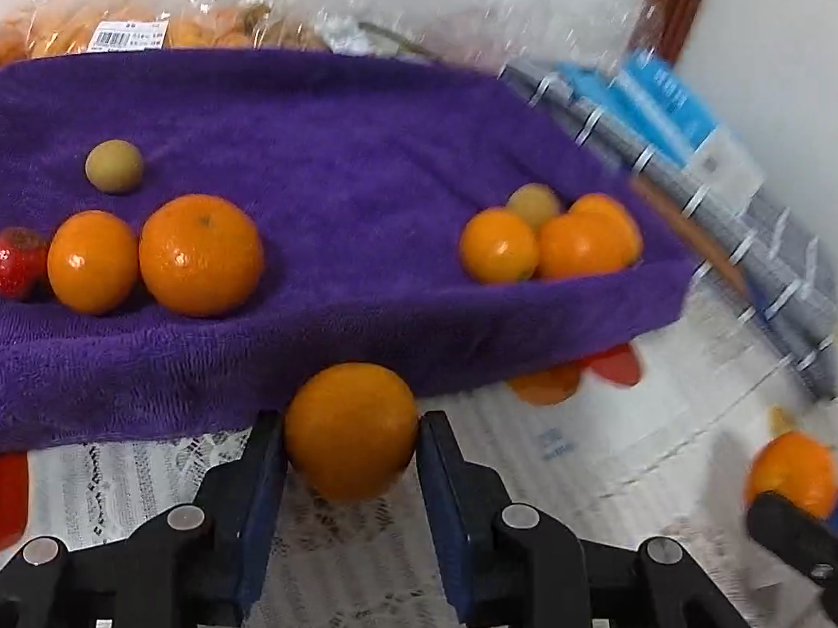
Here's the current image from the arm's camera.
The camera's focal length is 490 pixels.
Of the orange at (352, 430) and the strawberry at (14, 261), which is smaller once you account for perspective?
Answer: The strawberry
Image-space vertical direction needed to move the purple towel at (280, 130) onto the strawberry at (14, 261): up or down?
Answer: Down
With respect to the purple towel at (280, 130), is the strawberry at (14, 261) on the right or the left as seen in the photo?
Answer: Left
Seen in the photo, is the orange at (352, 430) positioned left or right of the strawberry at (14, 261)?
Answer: Right
